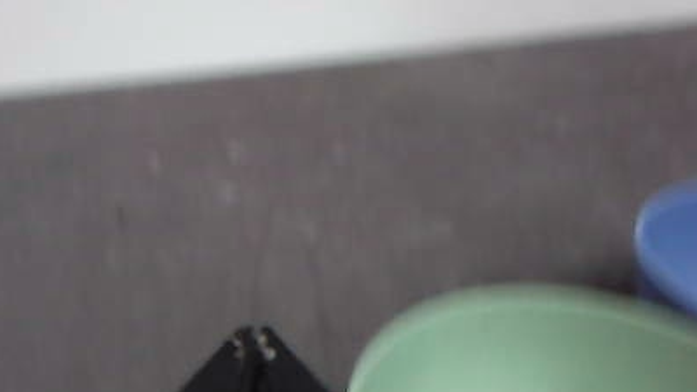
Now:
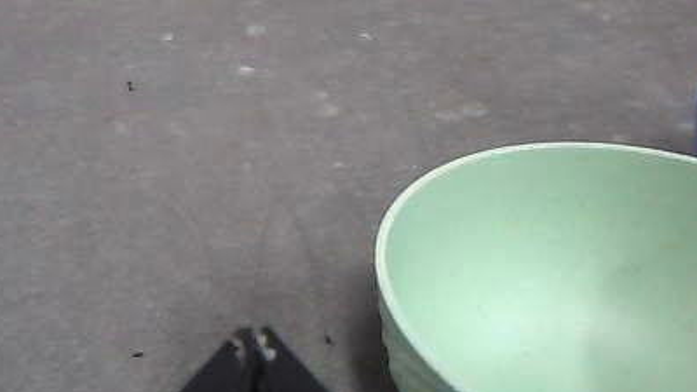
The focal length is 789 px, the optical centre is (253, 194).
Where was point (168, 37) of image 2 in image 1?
[154, 162]
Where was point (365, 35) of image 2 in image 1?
[339, 155]
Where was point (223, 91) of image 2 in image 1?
[207, 216]
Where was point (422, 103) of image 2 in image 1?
[393, 224]
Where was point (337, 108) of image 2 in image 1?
[313, 232]
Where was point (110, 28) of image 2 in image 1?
[100, 154]
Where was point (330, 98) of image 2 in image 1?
[307, 221]
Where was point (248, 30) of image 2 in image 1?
[229, 152]
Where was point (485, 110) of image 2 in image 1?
[451, 230]
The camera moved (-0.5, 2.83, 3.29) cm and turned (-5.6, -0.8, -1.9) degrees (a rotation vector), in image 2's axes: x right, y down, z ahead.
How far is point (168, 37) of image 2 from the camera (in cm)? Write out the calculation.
In image 1: (154, 162)
Lens distortion: small
With the camera's turn undone = (154, 162) rotated by (5.6, 0.8, 1.9) degrees = (167, 81)
Parallax in y = 81 - 37 = 44 px
Pixels from centre = 81 - 194 = -113 px
Depth = (focal length × move down - pixels from centre × move ahead) / parallax = (789 × 2.83 - (-113) × 3.29) / 44 = (2232.87 - (-371.77)) / 44 = 2604.64 / 44 = 59.2 cm
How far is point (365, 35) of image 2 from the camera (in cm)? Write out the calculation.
In image 1: (339, 155)
Lens distortion: small
With the camera's turn undone = (339, 155) rotated by (5.6, 0.8, 1.9) degrees = (354, 80)
Parallax in y = 80 - 35 = 45 px
Pixels from centre = 80 - 194 = -114 px
Depth = (focal length × move down - pixels from centre × move ahead) / parallax = (789 × 2.83 - (-114) × 3.29) / 45 = (2232.87 - (-375.06)) / 45 = 2607.93 / 45 = 58.0 cm
